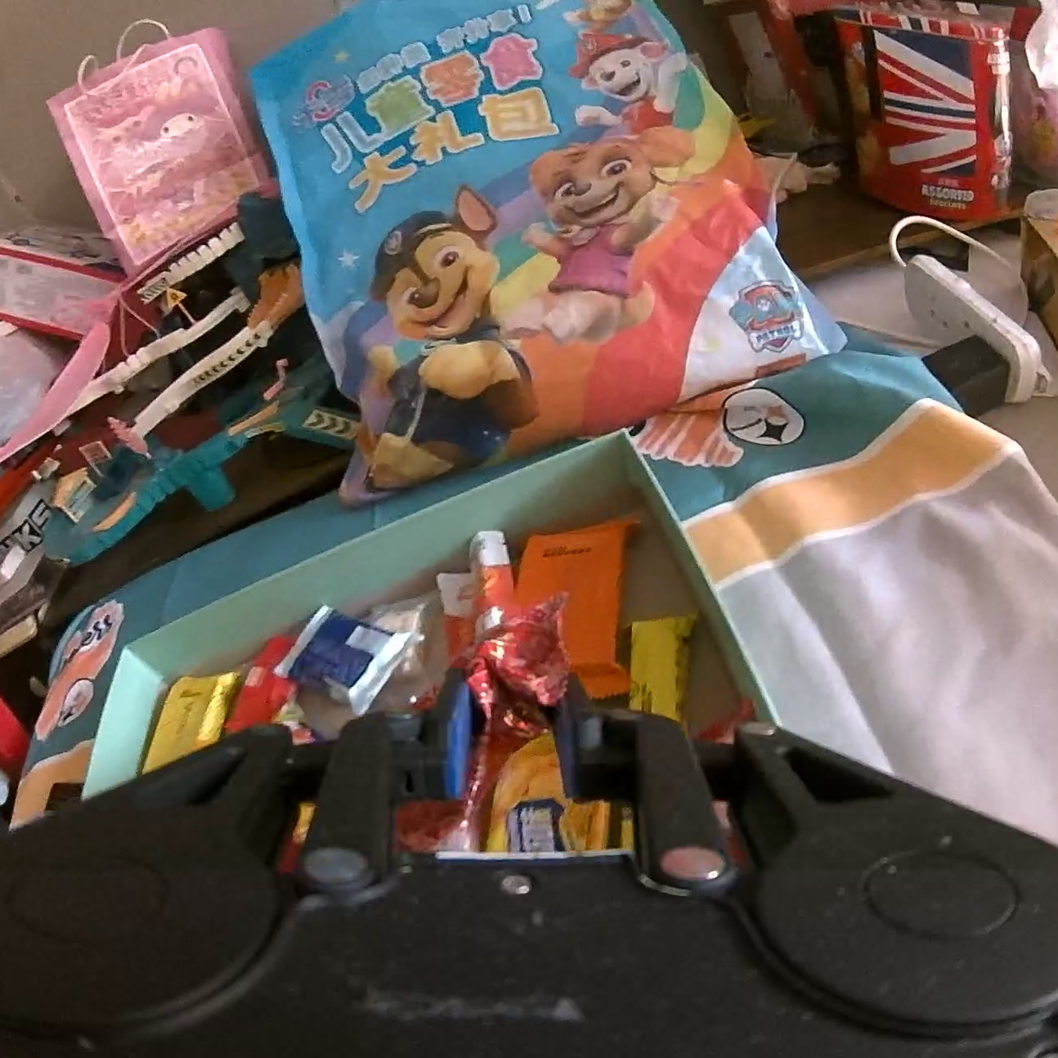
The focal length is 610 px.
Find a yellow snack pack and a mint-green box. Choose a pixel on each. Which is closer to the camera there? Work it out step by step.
Yellow snack pack: pixel (660, 643), depth ~ 26.5 cm
Mint-green box: pixel (596, 481), depth ~ 34.1 cm
Comparison: 26.5 < 34.1
Closer: yellow snack pack
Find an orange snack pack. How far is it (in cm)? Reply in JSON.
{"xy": [582, 562], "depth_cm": 31.5}
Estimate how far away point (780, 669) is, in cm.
25.5
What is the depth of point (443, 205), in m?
0.44
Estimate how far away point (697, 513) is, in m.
0.34
